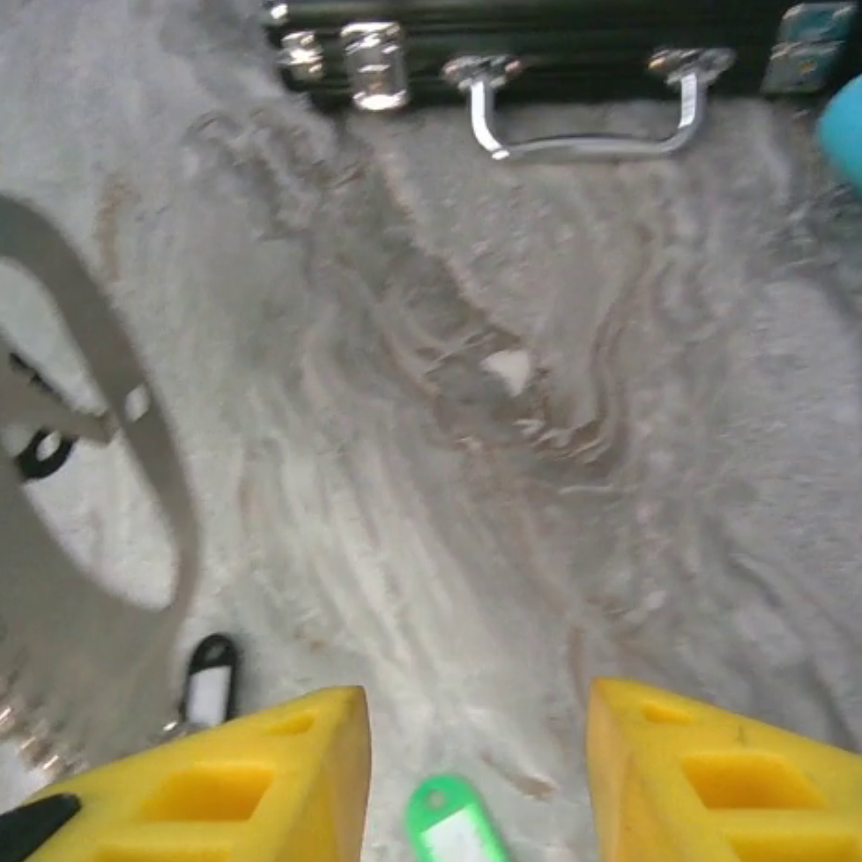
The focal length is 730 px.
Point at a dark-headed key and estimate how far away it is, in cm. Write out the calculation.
Location: (210, 680)
Edges: (185, 679), (237, 684)
Apparent size = √((237 - 185)² + (684 - 679)²) = 52 px
Physical size ≈ 1.7 cm
Distance from the camera = focal length · physical size / apparent size = 730 · 1.7 / 52 = 23.9 cm
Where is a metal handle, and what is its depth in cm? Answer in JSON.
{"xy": [587, 147], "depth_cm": 33.4}
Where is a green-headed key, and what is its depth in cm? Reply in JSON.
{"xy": [457, 842], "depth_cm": 21.1}
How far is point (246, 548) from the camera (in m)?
0.26
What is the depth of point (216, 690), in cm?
23.6
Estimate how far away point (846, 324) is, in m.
0.29
